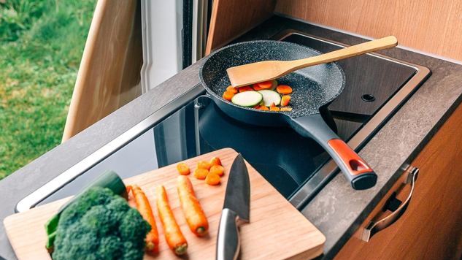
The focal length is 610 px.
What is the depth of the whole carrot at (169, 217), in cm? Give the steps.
Endpoints: (157, 188), (184, 255)
Actual size ≈ 8.9 cm
Apparent size = √((184 − 157)² + (255 − 188)²) = 72 px
Distance = focal length × actual size ÷ apparent size = 610 × 8.9 ÷ 72 = 75.4 cm
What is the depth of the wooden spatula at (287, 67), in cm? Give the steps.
Endpoints: (229, 79), (398, 43)
Actual size ≈ 30.3 cm
Apparent size = √((398 − 229)² + (79 − 43)²) = 173 px
Distance = focal length × actual size ÷ apparent size = 610 × 30.3 ÷ 173 = 106.8 cm
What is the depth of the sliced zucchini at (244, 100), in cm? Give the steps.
Endpoints: (230, 99), (262, 99)
Actual size ≈ 5.4 cm
Apparent size = 262 − 230 = 32 px
Distance = focal length × actual size ÷ apparent size = 610 × 5.4 ÷ 32 = 102.9 cm
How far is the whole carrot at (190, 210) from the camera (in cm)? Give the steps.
Endpoints: (178, 176), (203, 237)
Actual size ≈ 8.4 cm
Apparent size = √((203 − 178)² + (237 − 176)²) = 66 px
Distance = focal length × actual size ÷ apparent size = 610 × 8.4 ÷ 66 = 77.6 cm
